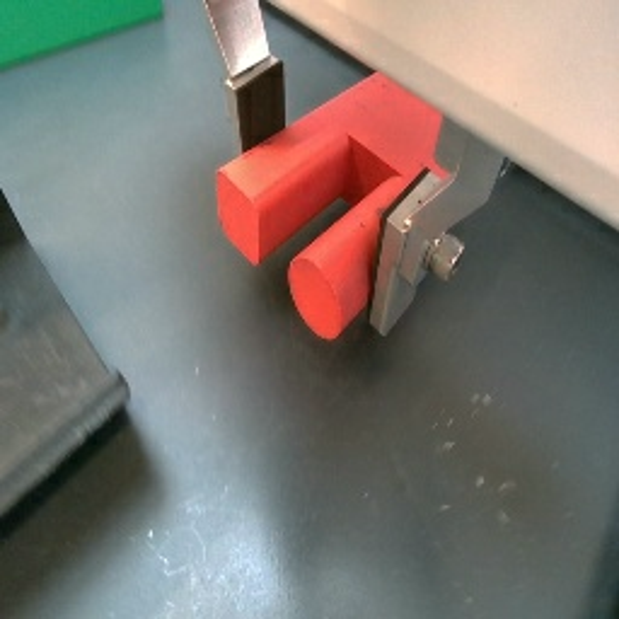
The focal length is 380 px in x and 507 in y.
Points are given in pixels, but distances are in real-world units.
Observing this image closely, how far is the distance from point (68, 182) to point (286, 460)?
0.15m

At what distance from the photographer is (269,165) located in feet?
0.46

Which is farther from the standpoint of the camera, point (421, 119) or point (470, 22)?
point (421, 119)

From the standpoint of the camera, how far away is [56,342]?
0.14 m

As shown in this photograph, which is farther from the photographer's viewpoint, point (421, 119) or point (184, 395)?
point (421, 119)

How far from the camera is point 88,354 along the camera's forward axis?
0.438 feet

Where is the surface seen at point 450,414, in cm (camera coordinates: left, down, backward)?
(-5.4, 2.9, -13.7)

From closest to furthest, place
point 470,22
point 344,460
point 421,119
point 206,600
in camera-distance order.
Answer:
point 470,22 → point 206,600 → point 344,460 → point 421,119

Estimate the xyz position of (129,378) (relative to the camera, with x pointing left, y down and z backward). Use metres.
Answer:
(0.063, 0.019, -0.137)

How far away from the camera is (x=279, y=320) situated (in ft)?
0.50

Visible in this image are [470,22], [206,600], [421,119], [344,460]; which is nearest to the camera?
[470,22]

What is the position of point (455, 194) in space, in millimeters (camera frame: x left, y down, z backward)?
(-42, -23, -102)

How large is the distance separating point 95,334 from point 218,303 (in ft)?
0.16

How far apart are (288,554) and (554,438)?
99 millimetres

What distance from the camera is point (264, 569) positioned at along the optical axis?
0.360 ft

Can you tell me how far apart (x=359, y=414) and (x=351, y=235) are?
0.157 feet

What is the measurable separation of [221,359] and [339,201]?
8.5cm

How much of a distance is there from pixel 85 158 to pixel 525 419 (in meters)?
0.23

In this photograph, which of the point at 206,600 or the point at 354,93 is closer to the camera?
the point at 206,600

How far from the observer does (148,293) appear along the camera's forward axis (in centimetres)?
15.7

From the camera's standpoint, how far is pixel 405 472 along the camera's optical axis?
0.411ft

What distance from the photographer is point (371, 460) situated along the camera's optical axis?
12.7 cm

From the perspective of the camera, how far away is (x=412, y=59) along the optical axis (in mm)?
74
